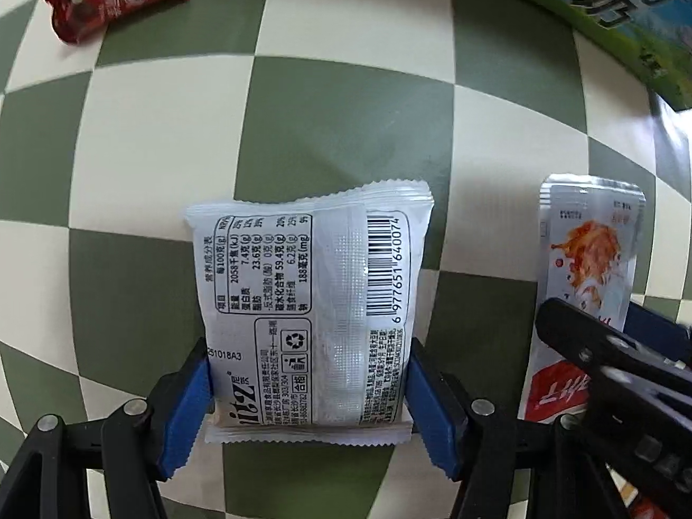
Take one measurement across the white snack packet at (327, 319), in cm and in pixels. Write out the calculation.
True size: about 6.6 cm
Endpoints: (205, 336), (416, 308)
Size in the image = sqrt((416 - 205)^2 + (336 - 308)^2) = 213 px
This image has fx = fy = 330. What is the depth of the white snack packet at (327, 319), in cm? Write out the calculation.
Distance = focal length * true size / size in the image = 330 * 6.6 / 213 = 10.2 cm
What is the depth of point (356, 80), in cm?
10.0
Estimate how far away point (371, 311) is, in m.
0.095
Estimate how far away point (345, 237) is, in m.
0.093
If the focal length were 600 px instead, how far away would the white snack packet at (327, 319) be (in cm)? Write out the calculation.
Distance = focal length * true size / size in the image = 600 * 6.6 / 213 = 18.6 cm
